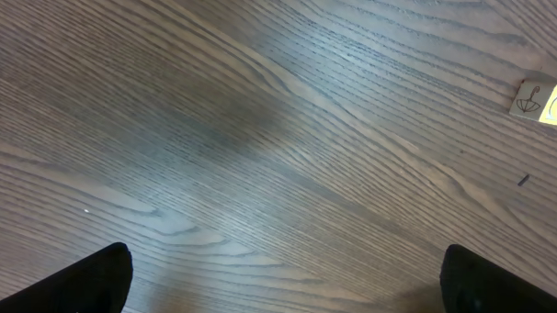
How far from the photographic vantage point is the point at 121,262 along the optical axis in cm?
9.0

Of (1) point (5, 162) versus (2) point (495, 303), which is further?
(1) point (5, 162)

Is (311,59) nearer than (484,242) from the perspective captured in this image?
Yes

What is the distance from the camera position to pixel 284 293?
0.314m

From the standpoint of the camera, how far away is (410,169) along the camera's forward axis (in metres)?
0.273

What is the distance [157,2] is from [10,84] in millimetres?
128

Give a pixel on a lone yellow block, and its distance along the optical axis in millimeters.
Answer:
[548, 103], 227 millimeters

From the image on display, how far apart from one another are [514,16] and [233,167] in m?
0.257

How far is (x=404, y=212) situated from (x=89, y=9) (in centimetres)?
31.2

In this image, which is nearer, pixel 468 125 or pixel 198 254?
pixel 468 125

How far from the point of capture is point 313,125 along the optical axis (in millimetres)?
251

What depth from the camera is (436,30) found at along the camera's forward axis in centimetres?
23.1

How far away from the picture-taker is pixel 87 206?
0.264 meters

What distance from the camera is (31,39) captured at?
0.702ft

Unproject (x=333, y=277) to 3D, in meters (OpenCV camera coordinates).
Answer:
(0.057, 0.127, 0.312)

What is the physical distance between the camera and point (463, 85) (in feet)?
0.816

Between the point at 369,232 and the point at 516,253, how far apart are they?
0.172 metres

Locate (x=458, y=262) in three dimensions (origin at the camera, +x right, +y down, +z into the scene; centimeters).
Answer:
(5.2, 3.1, 8.5)
